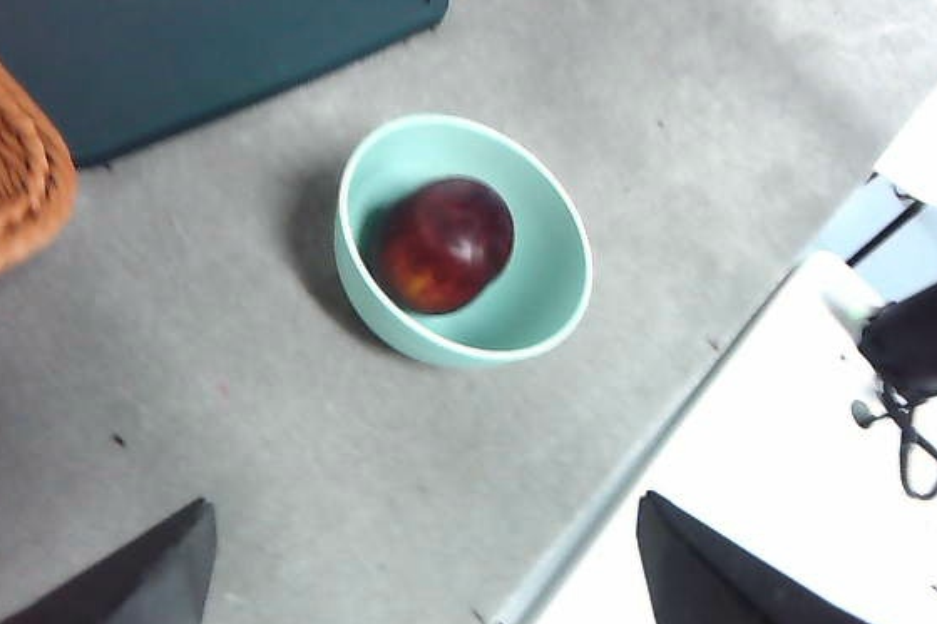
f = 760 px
Query: Would you say the bowl located at x=542, y=325 is left or right of the gripper?
a) left b) right
Result: b
Query: Is the bowl located at x=542, y=325 still farther away than 8.9 centimetres along the line the tool tip is pointing?
a) No b) Yes
Result: b
Query: What's the fingertip-to-target distance if the target is the plum located at x=447, y=243?
a) 46.3 centimetres b) 101.6 centimetres c) 21.1 centimetres d) 9.6 centimetres
Result: c
